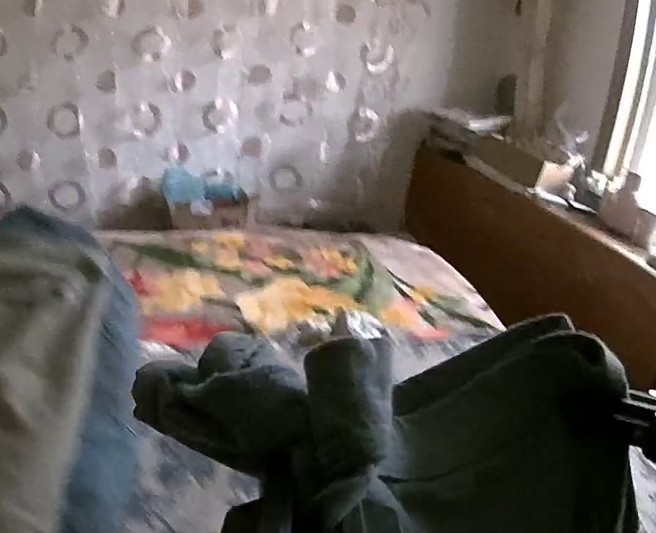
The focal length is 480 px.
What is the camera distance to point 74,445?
0.630 ft

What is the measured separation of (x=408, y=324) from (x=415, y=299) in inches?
5.37

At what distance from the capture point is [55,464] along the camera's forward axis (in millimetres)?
171

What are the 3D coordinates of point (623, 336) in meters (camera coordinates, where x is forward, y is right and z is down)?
(1.269, 0.917, 0.175)

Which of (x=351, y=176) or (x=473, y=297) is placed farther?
(x=351, y=176)

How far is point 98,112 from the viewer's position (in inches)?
64.74

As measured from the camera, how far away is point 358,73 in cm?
194.4

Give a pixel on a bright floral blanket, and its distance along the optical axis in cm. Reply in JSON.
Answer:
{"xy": [279, 281], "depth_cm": 115.0}

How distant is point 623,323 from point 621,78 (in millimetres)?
1058

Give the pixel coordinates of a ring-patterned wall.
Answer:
(140, 49)

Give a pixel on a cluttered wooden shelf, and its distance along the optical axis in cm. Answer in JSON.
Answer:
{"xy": [573, 234], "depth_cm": 145.9}

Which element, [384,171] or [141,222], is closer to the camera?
[141,222]

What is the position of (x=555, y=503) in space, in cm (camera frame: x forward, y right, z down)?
(15.1, 8.9, 8.6)

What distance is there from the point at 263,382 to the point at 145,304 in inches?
35.28

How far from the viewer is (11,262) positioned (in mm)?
256

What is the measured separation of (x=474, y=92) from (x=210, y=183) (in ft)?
4.361

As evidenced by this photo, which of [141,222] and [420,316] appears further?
[141,222]

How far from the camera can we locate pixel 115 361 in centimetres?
25.8

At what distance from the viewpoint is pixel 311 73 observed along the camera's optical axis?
1.885 m

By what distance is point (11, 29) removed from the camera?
4.437 ft
